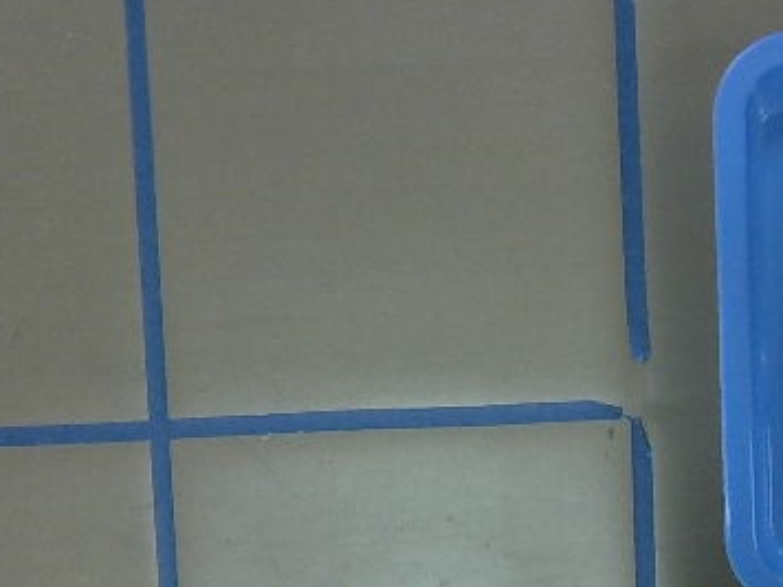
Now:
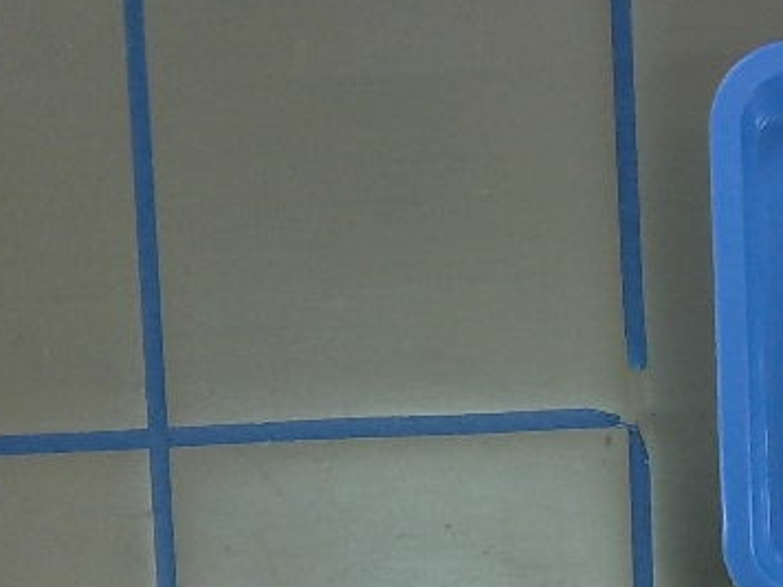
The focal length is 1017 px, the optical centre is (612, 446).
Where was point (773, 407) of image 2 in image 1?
[776, 400]
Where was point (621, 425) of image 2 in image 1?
[623, 417]
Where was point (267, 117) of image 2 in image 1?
[268, 107]
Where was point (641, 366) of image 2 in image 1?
[643, 358]
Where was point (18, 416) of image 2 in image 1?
[18, 408]
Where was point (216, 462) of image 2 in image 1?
[217, 454]
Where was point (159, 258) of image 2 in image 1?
[159, 249]
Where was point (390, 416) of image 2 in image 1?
[391, 408]
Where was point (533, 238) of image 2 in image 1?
[535, 230]
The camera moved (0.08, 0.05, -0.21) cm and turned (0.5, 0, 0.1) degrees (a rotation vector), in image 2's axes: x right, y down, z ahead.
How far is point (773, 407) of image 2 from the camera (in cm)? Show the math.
Same point in image 1: (776, 400)
Lens distortion: small
Corrected for the turn = (776, 400) rotated by (-0.5, 0, -0.1) degrees = (776, 409)
Parallax in x = 776 - 773 = 3 px, too small to triangulate
Depth by eye ≈ 49.9 cm
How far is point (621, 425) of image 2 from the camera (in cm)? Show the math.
Same point in image 1: (623, 417)
Lens distortion: small
Corrected for the turn = (623, 417) rotated by (-0.5, 0, -0.1) degrees = (623, 426)
Parallax in x = 623 - 621 = 2 px, too small to triangulate
Depth by eye ≈ 50.3 cm
